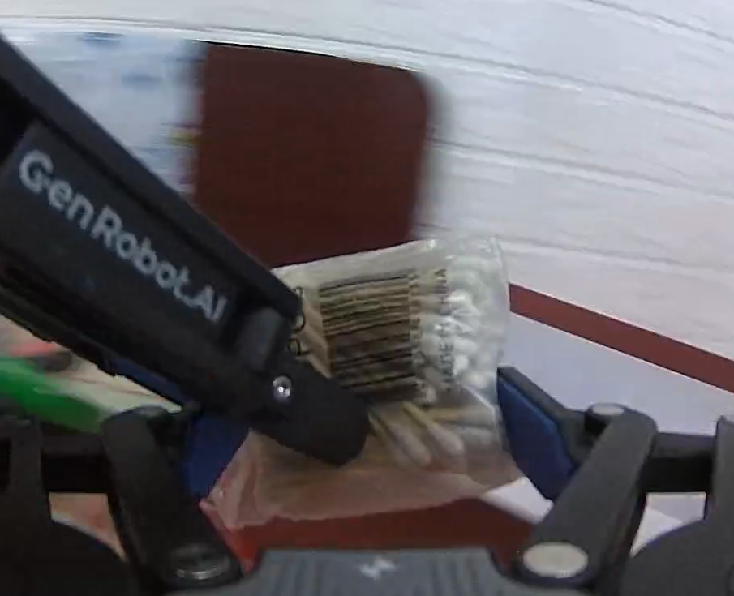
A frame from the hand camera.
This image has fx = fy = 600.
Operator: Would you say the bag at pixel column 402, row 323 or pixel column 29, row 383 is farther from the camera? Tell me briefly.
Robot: That would be pixel column 29, row 383.
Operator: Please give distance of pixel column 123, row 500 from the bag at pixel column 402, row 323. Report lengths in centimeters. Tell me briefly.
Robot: About 7.2 cm, straight-line.
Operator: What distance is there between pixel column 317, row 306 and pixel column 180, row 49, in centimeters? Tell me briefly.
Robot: That's roughly 40.0 cm.
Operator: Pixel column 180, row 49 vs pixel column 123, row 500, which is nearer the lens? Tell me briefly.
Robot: Pixel column 123, row 500 is in front.
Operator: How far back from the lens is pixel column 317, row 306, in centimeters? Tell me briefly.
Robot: 13.0 cm, roughly.
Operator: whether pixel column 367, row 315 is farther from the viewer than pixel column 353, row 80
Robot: No
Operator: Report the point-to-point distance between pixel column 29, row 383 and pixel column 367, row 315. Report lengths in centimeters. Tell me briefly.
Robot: About 25.4 cm.
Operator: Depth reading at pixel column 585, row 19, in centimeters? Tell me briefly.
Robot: I'd say 45.2 cm.
